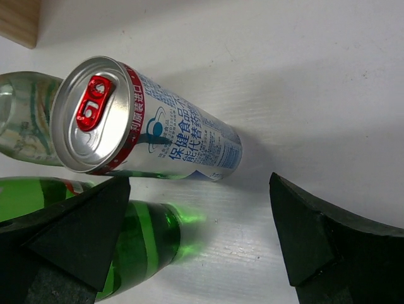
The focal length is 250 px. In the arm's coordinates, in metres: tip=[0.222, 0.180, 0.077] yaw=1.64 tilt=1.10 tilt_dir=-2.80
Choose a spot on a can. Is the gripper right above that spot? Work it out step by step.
Can: pixel (151, 130)
Where the gripper would land: (241, 183)
Offset right in the image: about 0.005 m (measured parallel to the ground, though from here the point appears left of the landing spot)
Offset up in the image: about 0.020 m
Image right, in the arm's axes = (cos(yaw), sin(yaw)) = (cos(1.64), sin(1.64)) = (-0.069, 0.998)
Image up, in the arm's axes = (-sin(yaw), cos(yaw)) = (-0.998, -0.069)
Move = offset right * image right + offset up * image up = 0.005 * (-0.069, 0.998) + 0.020 * (-0.998, -0.069) = (-0.020, 0.004) m
New position = tip + move = (0.222, 0.180) + (-0.020, 0.004) = (0.202, 0.184) m
Distance to move = sqrt((-0.020)^2 + 0.004^2) = 0.02040 m
Lined up (within 0.02 m)? 0.02040 >= 0.02, so no
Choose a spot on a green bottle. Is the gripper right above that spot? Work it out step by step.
Green bottle: pixel (135, 244)
Where the gripper would land: (241, 183)
Offset right in the image: about -0.056 m
Offset up in the image: about -0.043 m
Image right, in the arm's axes = (cos(yaw), sin(yaw)) = (cos(1.64), sin(1.64)) = (-0.069, 0.998)
Image up, in the arm's axes = (-sin(yaw), cos(yaw)) = (-0.998, -0.069)
Move = offset right * image right + offset up * image up = -0.056 * (-0.069, 0.998) + (-0.043) * (-0.998, -0.069) = (0.047, -0.053) m
New position = tip + move = (0.222, 0.180) + (0.047, -0.053) = (0.269, 0.127) m
Distance to move = sqrt(0.047^2 + (-0.053)^2) = 0.071 m
Lined up (within 0.02 m)? 0.071 >= 0.02, so no
